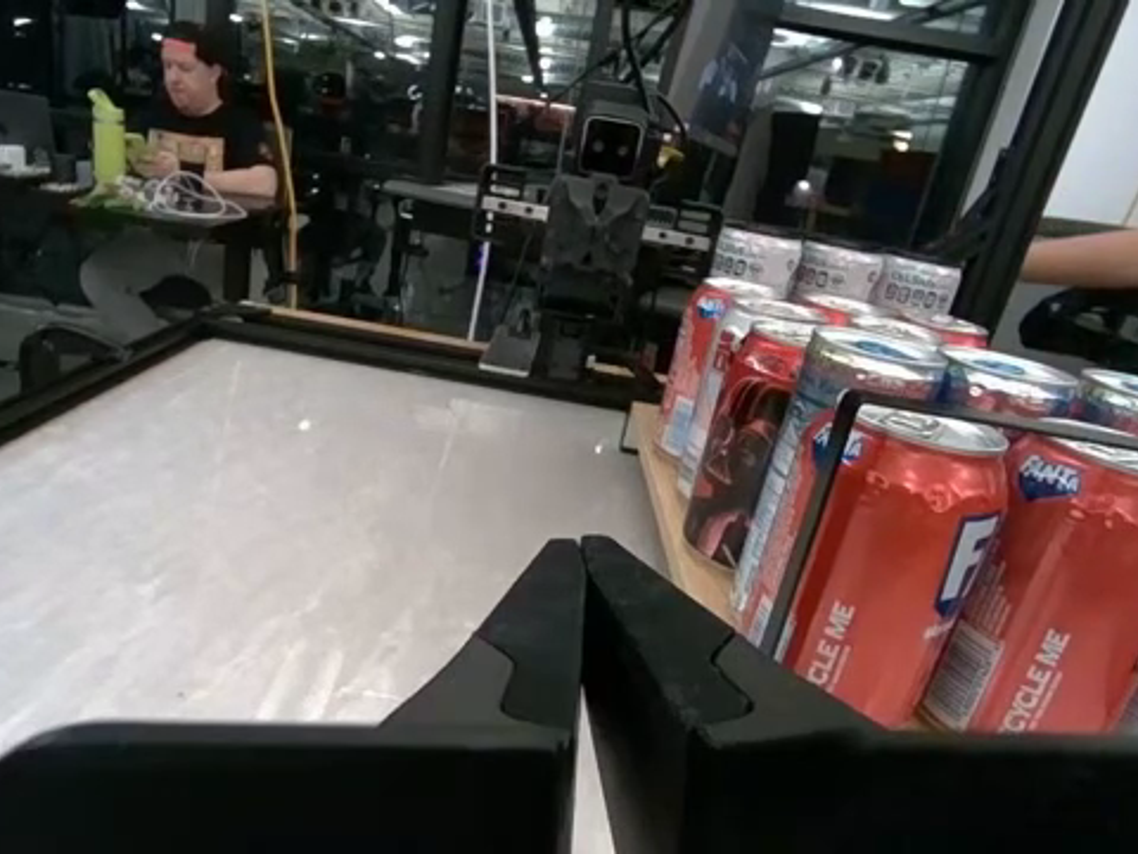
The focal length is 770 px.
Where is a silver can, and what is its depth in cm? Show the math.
Location: (838, 269)
Edge pixels: (799, 266), (881, 272)
Apparent size = √((881 - 799)² + (272 - 266)²) = 82 px
Actual size ≈ 5.6 cm
Depth = focal length × actual size / apparent size = 770 × 5.6 / 82 = 52.6 cm
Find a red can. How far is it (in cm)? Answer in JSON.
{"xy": [911, 518], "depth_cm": 23.7}
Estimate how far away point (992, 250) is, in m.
0.681
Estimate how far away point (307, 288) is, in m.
2.981
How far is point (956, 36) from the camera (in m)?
3.293
